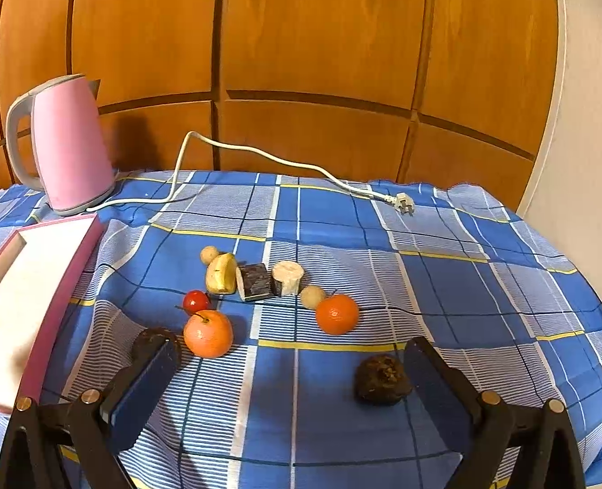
Between point x=181, y=480 and point x=236, y=317, the one that comes first in depth is point x=181, y=480.
In camera coordinates, point x=477, y=74 has a depth of 0.395 m.
The segment joining point x=409, y=327 and point x=477, y=74 has a length of 0.519 m.
The front-to-back separation from point x=349, y=375 back to point x=164, y=311 is 0.031 m.
In terms of distance to the camera, between point x=409, y=327 and point x=393, y=462 the larger belongs to point x=409, y=327.
